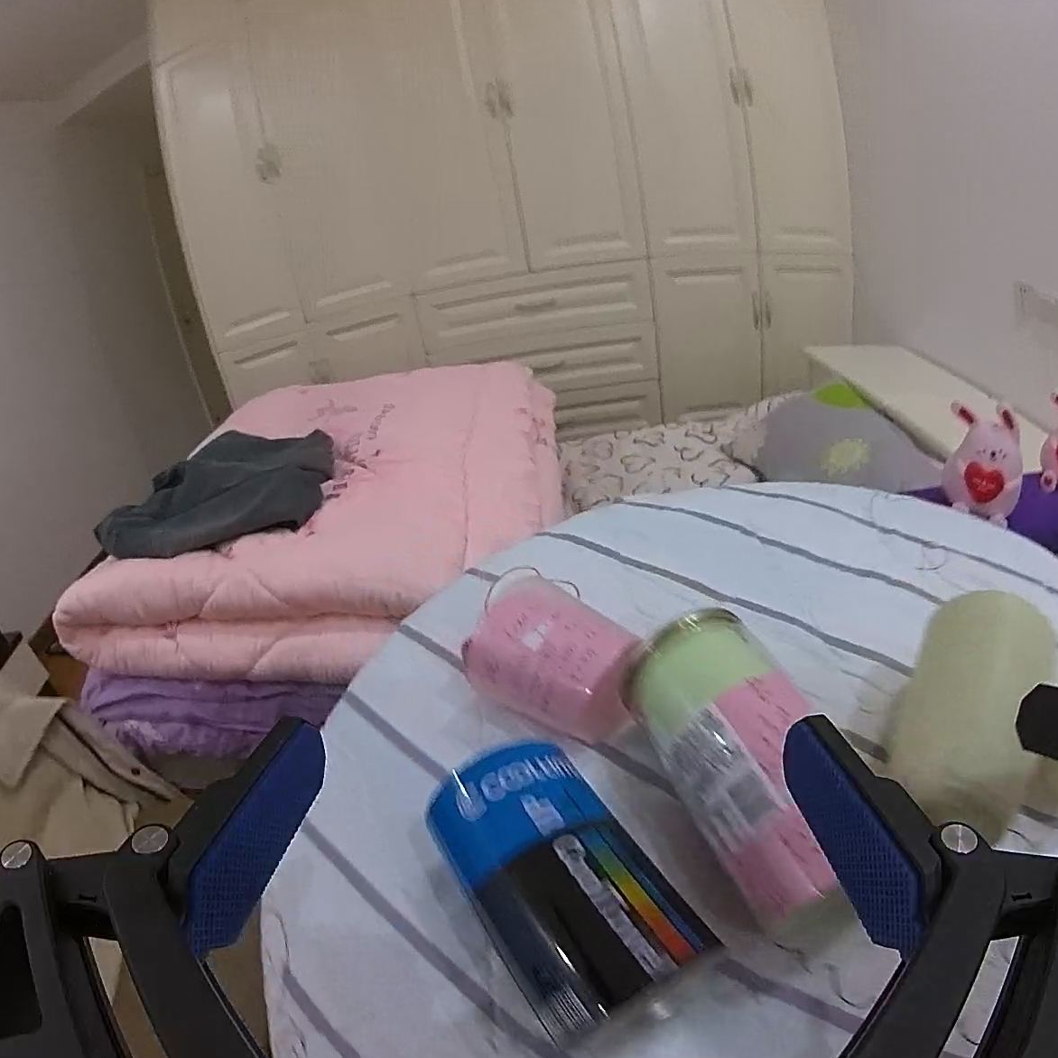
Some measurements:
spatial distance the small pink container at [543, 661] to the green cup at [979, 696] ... 0.19 m
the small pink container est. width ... 0.08 m
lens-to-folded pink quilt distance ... 0.77 m
